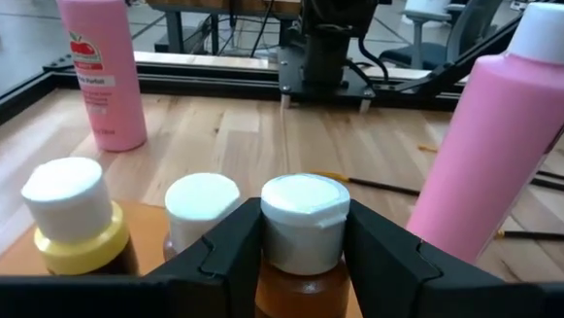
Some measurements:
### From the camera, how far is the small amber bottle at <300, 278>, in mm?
approximately 90 millimeters

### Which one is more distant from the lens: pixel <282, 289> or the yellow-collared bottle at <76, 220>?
the yellow-collared bottle at <76, 220>

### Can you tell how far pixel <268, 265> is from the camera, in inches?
approximately 3.7 inches

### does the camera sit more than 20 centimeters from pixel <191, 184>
no

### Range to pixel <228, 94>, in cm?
approximately 42.5 centimeters

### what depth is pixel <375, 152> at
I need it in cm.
approximately 34.2 centimeters

